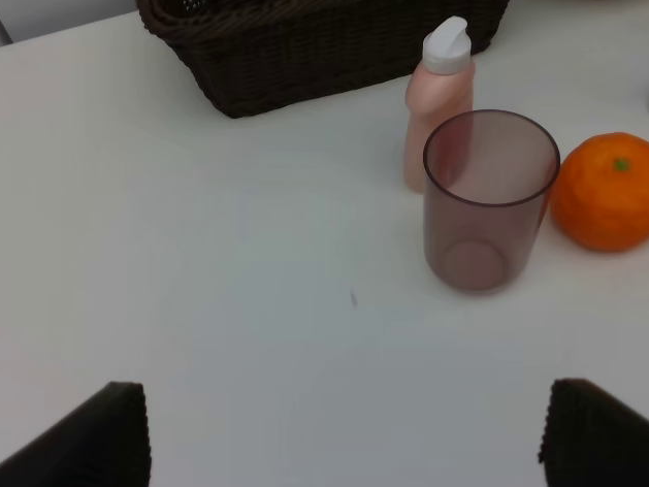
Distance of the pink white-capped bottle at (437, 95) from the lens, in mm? approx. 386 mm
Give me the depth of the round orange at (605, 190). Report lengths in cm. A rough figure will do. approx. 38 cm
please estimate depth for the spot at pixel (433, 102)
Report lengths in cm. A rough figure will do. approx. 39 cm
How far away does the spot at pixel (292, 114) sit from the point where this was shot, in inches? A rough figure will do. approx. 20 in
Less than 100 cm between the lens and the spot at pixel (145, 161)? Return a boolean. true
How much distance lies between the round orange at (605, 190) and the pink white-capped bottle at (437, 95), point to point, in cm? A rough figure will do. approx. 12 cm
